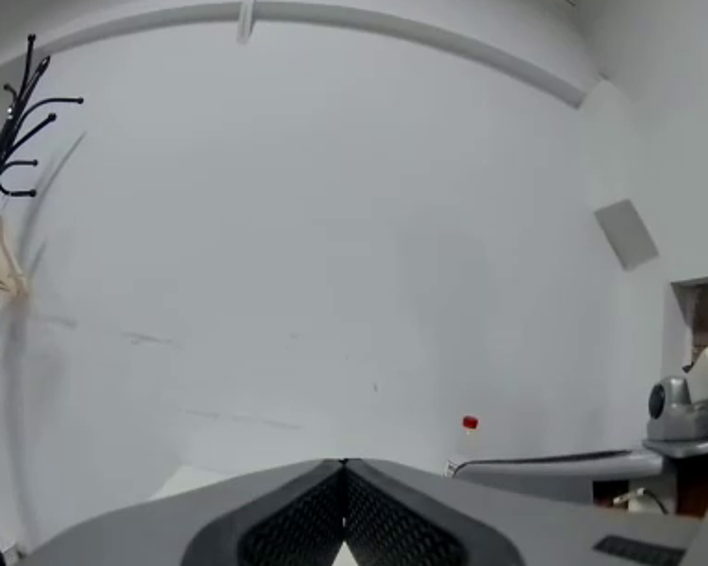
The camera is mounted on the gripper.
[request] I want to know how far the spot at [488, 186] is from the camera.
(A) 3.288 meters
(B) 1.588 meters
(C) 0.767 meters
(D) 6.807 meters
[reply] C
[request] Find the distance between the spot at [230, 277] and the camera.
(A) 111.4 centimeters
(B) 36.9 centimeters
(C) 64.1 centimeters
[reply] C
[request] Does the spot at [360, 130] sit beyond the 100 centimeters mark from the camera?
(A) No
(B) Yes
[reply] A
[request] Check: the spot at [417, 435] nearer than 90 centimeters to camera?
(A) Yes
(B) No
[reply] A
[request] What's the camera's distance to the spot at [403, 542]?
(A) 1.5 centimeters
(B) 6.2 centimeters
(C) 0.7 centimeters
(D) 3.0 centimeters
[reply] B
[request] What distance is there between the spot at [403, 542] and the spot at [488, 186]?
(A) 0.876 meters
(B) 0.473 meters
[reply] A
